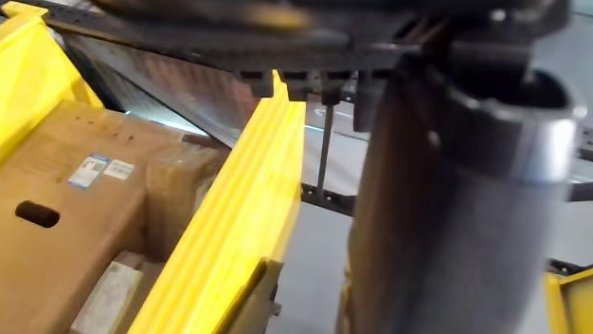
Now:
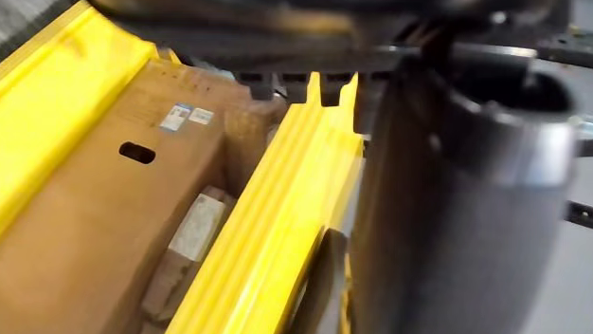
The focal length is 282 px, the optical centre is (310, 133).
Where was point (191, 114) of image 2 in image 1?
[108, 167]
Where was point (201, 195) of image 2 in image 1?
[113, 263]
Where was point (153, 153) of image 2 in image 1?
[58, 214]
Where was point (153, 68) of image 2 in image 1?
[66, 112]
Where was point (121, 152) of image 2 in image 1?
[18, 213]
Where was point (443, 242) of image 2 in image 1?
on the gripper
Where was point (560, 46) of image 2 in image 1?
hidden
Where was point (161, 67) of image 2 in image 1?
[76, 111]
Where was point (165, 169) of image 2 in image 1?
[71, 233]
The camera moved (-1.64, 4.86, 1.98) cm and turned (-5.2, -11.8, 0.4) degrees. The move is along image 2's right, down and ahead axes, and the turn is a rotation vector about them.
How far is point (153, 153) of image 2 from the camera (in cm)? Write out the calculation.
Match in image 1: (58, 214)
Lens distortion: small
Corrected for the turn = (58, 214) rotated by (5.2, 11.8, -0.4) degrees = (151, 179)
Parallax in y = 179 - 153 = 26 px
Pixels from centre = 179 - 133 = 46 px
Depth = (focal length × move down - pixels from centre × move ahead) / parallax = (282 × 4.86 - 46 × 1.98) / 26 = (1370.52 - 91.08) / 26 = 1279.44 / 26 = 49.2 cm
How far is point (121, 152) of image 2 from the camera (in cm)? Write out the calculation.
Match in image 1: (18, 213)
Lens distortion: small
Corrected for the turn = (18, 213) rotated by (5.2, 11.8, -0.4) degrees = (123, 177)
Parallax in y = 177 - 152 = 25 px
Pixels from centre = 177 - 133 = 44 px
Depth = (focal length × move down - pixels from centre × move ahead) / parallax = (282 × 4.86 - 44 × 1.98) / 25 = (1370.52 - 87.12) / 25 = 1283.4 / 25 = 51.3 cm
